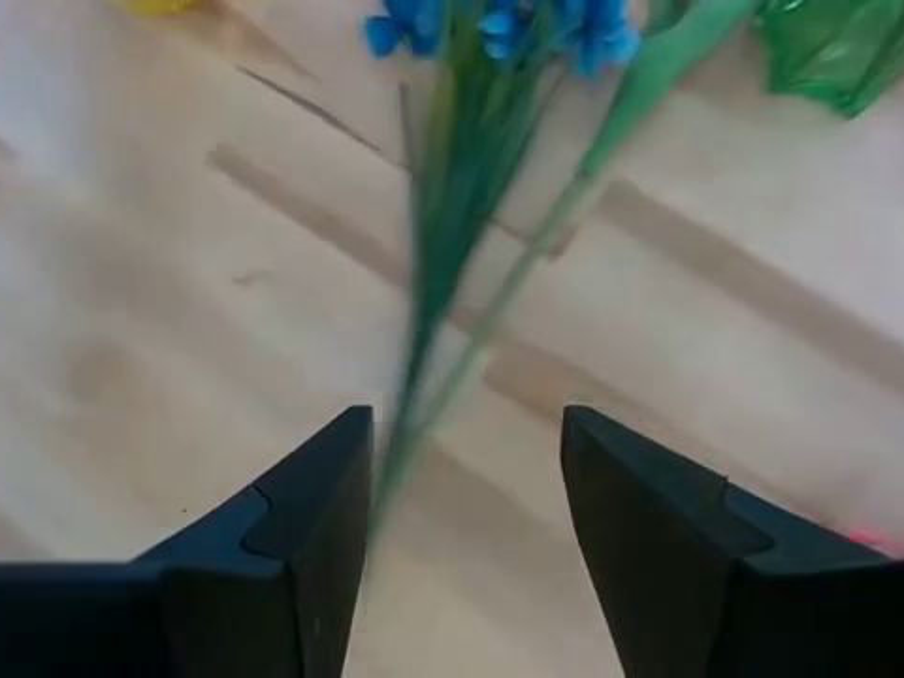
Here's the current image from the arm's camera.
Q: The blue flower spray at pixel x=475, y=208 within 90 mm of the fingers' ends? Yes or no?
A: no
